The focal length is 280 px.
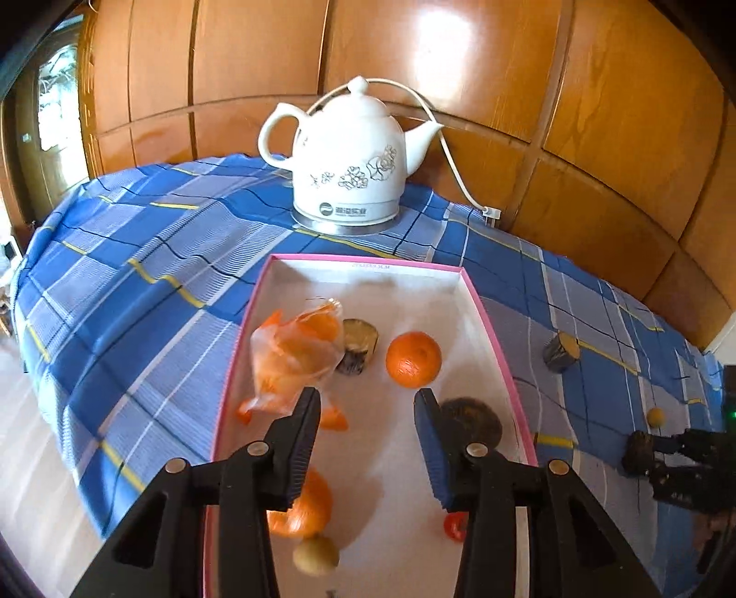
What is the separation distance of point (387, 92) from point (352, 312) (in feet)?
1.28

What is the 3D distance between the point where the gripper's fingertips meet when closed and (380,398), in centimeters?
6.5

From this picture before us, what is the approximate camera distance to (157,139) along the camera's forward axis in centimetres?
53.4

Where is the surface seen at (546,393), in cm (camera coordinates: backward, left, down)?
(-21.2, -16.4, 6.6)

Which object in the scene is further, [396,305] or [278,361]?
[396,305]

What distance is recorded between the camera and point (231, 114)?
0.45 metres

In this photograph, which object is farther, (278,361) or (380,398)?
(380,398)

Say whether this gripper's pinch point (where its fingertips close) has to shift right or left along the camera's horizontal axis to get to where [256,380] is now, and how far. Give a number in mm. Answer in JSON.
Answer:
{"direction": "left", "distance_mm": 59}

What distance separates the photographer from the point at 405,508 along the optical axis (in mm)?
140

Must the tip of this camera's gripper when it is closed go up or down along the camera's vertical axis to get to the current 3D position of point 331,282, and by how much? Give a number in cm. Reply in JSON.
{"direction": "up", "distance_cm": 7.1}

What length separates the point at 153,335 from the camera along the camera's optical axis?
0.643ft

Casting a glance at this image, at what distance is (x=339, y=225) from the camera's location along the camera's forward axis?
1.097ft

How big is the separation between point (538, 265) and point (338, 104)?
1.175 feet

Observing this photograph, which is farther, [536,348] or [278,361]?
[536,348]

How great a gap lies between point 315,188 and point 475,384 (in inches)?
10.57

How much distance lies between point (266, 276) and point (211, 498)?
19.7 cm

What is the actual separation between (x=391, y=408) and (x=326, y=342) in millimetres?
65

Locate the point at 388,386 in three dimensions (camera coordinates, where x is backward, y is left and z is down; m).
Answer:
(-0.199, -0.017, 0.047)

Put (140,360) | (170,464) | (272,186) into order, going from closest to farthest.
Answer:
(170,464) → (140,360) → (272,186)

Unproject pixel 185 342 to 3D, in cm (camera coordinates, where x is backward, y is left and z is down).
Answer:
(-20.3, 15.2, 1.8)

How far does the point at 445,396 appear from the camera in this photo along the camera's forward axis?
0.646 ft

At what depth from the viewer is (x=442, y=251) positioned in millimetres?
331

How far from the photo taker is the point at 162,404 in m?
0.16

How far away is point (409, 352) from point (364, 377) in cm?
4.1

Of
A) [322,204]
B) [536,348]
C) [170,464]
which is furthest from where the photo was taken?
[322,204]

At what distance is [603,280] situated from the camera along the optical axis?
413mm

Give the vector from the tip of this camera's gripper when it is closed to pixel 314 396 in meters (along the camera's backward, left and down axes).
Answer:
(0.023, 0.020, -0.005)
